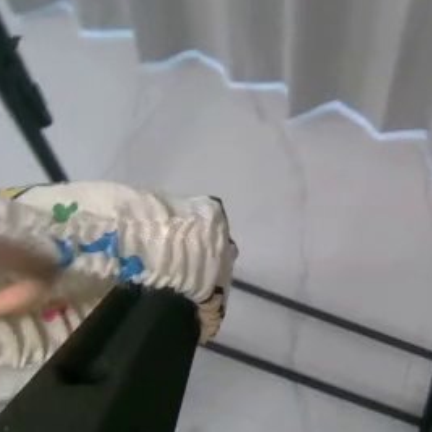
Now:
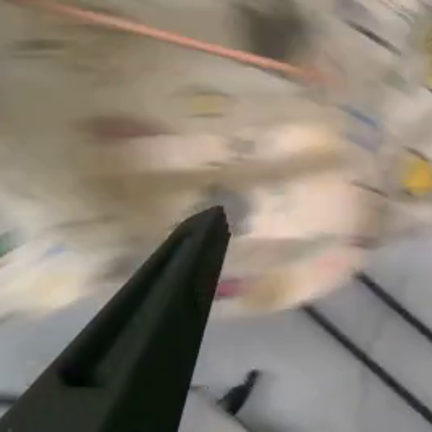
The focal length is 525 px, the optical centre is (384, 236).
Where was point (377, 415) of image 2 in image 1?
[323, 425]
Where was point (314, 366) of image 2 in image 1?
[241, 402]
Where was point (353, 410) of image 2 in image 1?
[296, 430]
